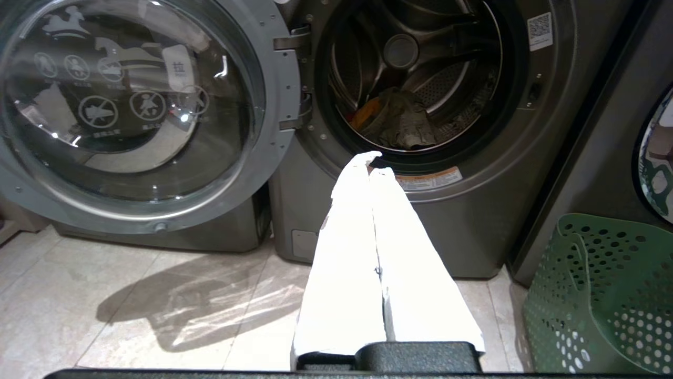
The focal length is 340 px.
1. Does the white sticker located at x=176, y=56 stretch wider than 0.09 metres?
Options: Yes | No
No
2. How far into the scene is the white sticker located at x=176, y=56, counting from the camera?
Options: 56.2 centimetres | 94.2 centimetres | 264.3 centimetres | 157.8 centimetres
56.2 centimetres
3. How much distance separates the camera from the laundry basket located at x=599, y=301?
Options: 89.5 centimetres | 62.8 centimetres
89.5 centimetres
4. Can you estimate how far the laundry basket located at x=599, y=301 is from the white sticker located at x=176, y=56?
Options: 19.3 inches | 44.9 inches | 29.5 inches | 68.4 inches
44.9 inches
